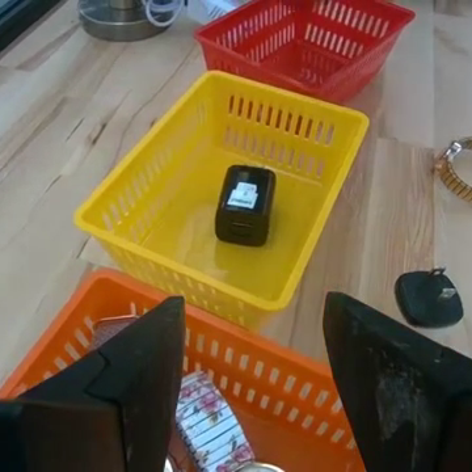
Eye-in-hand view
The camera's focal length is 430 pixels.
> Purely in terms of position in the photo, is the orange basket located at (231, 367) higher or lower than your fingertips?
Lower
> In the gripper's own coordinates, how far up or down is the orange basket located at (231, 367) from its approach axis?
Down 2.4 inches
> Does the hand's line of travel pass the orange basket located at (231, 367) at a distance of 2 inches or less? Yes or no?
No
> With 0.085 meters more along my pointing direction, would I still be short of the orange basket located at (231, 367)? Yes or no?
No
